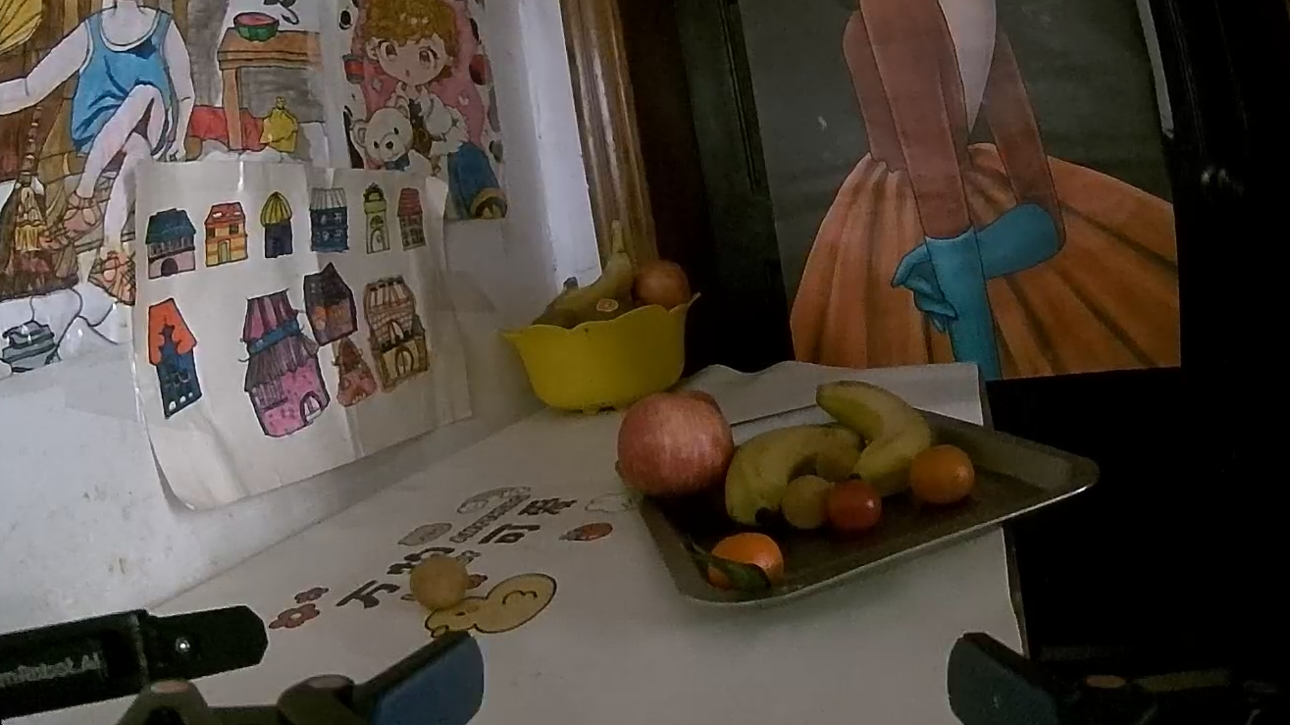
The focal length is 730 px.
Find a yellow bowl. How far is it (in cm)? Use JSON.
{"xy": [601, 362], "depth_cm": 71.8}
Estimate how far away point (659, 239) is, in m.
0.870
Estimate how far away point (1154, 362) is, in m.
0.925
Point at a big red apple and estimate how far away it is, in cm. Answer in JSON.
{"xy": [675, 442], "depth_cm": 39.1}
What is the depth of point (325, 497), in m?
0.540
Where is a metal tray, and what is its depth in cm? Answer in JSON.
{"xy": [1023, 470], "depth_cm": 35.9}
